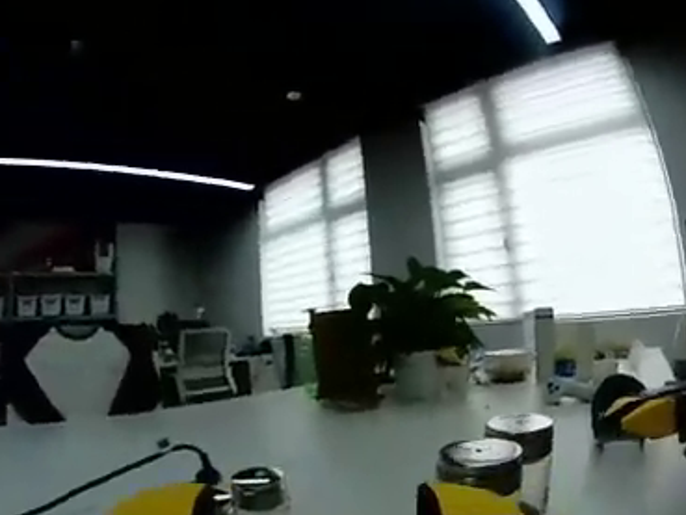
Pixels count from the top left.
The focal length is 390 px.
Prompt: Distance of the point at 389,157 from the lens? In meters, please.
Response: 3.302 meters.

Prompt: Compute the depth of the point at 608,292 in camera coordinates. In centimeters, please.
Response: 197.4 centimeters.

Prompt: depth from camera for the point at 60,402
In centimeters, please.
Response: 77.8 centimeters.

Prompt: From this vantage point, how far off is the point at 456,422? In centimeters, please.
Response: 70.2 centimeters.

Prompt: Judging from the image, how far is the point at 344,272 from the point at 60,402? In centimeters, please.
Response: 298.3 centimeters.

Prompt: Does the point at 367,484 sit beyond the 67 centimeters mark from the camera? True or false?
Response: False.

